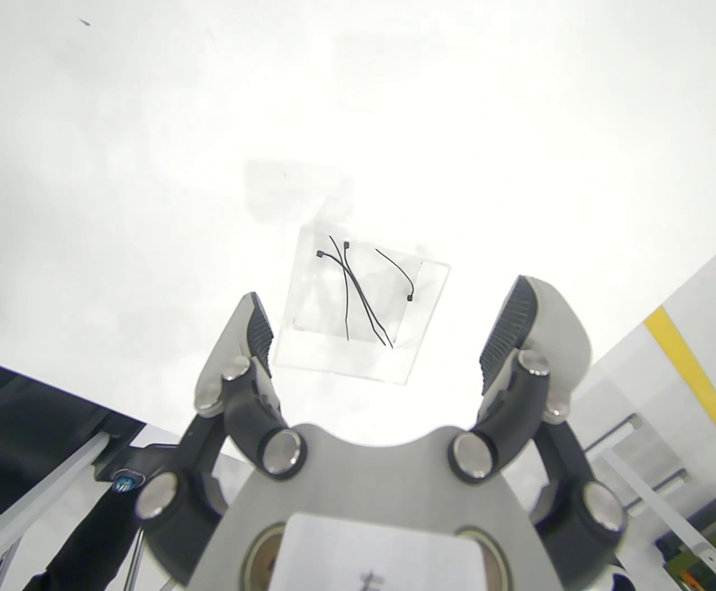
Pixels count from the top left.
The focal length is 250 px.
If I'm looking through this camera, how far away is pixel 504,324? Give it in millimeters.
96 millimeters.
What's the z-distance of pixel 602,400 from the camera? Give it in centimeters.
123.4 centimeters.
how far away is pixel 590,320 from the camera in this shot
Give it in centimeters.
23.5 centimeters.
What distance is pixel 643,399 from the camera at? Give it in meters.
1.273 meters.
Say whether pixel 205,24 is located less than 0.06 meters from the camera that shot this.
No.
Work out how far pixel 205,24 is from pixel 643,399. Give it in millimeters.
1990 millimeters.
